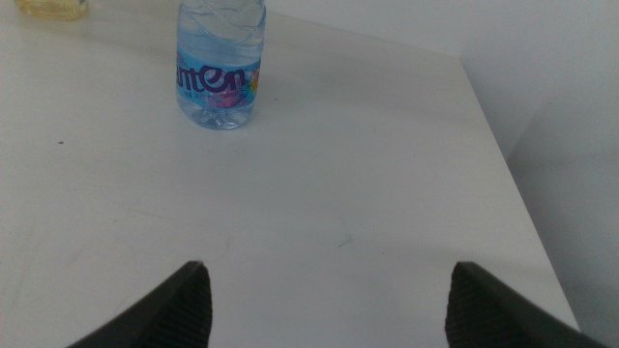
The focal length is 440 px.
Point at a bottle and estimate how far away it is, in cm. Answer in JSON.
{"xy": [220, 42], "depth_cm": 32.5}
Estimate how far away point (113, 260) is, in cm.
25.7
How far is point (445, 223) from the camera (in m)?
0.346
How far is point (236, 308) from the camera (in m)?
0.251
